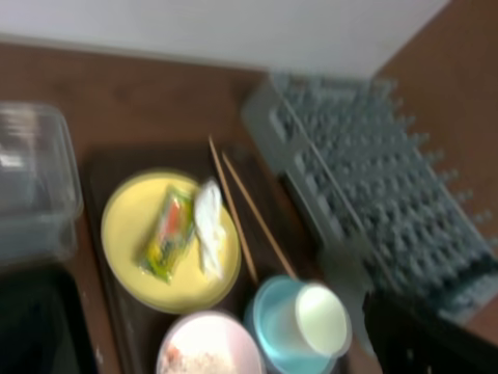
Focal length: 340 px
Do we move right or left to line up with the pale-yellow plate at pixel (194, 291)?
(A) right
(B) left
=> (B) left
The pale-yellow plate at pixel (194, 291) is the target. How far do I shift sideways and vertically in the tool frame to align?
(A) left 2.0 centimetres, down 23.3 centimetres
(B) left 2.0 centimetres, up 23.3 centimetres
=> (A) left 2.0 centimetres, down 23.3 centimetres
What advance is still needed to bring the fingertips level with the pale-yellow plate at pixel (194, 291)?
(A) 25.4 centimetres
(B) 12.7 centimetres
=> (A) 25.4 centimetres
